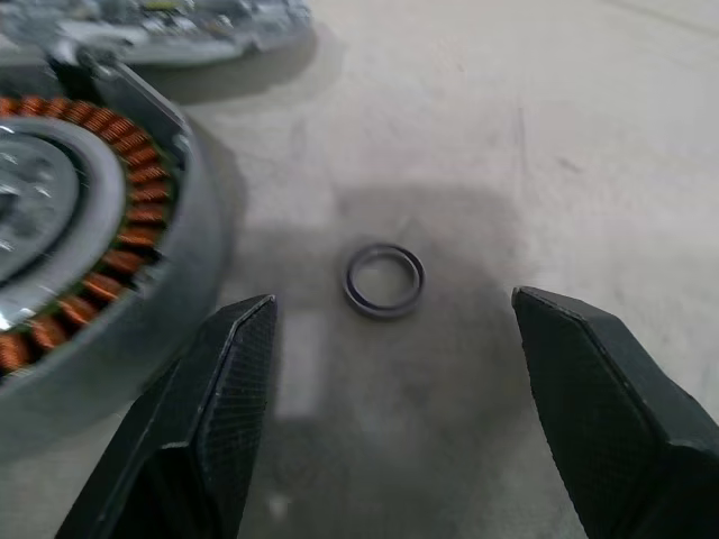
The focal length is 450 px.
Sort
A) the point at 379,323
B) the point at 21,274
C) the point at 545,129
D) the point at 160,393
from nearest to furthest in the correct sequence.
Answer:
the point at 160,393 < the point at 21,274 < the point at 379,323 < the point at 545,129

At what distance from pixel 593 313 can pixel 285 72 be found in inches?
5.09

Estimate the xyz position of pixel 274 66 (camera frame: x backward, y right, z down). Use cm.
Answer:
(-15.6, -2.9, -7.3)

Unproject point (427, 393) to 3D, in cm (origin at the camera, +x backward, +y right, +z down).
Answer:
(-9.9, 1.6, 2.8)

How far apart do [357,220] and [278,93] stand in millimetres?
60

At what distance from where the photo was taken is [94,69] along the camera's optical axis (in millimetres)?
112

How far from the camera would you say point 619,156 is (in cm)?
14.0

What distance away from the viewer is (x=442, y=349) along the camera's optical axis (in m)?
0.105

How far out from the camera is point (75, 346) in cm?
7.5

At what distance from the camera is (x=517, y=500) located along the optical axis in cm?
8.7

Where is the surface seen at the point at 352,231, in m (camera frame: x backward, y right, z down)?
(-0.120, -0.001, -0.010)

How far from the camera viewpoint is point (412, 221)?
12.3cm

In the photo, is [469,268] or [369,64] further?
[369,64]

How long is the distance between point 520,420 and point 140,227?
93mm

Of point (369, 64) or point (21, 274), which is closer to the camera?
point (21, 274)

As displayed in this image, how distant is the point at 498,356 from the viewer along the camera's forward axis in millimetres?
104

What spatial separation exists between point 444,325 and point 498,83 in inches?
3.84

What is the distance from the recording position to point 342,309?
110 mm

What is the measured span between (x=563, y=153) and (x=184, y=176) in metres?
0.114

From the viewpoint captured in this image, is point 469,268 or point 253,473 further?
point 469,268

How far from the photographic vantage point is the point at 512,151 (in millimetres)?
139

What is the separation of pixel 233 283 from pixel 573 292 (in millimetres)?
88

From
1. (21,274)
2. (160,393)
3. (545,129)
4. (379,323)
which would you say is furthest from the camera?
(545,129)
